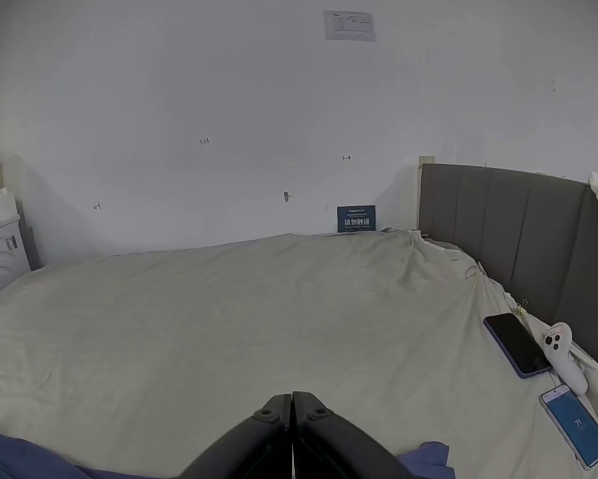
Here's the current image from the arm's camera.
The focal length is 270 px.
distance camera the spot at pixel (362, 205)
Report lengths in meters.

1.213

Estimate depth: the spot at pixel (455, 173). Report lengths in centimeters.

79.4

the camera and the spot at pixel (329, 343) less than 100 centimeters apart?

Yes.

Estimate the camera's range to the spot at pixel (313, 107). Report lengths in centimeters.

109.6

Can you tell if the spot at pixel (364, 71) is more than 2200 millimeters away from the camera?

No.

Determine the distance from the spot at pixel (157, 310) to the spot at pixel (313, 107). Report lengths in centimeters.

98.3

